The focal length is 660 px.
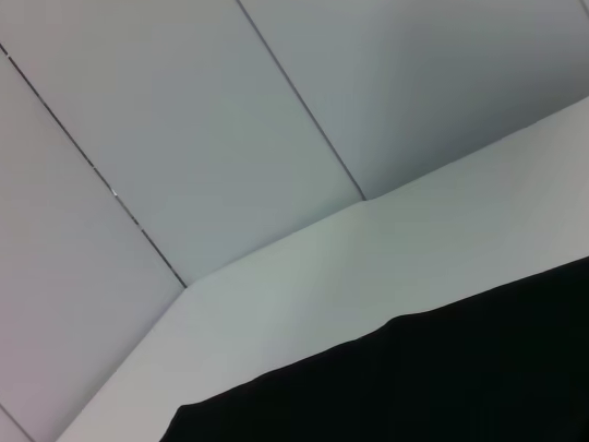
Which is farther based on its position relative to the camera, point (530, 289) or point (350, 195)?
point (350, 195)

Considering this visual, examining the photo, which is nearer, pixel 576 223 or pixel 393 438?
pixel 393 438

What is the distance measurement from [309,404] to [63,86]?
2.319ft

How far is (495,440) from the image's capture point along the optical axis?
1.356 ft

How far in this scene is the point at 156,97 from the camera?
1.025 meters

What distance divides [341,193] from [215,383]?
1.235ft

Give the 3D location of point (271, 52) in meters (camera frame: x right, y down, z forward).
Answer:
(-0.033, -0.238, 0.936)

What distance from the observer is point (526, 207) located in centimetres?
67.0

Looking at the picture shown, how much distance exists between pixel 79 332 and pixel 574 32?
828 millimetres

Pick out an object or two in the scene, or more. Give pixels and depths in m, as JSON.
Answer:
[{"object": "pale grey wall", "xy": [163, 96], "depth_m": 1.021}]

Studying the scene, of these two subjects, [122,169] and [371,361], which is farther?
[122,169]

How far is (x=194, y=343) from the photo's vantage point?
36.94 inches

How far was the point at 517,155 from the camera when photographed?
2.637ft

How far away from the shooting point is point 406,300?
0.652 meters

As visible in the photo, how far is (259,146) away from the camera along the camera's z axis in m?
1.018

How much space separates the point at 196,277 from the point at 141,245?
118mm

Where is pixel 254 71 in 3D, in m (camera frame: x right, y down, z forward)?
(-0.058, -0.217, 0.957)

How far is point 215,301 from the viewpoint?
1.046 meters
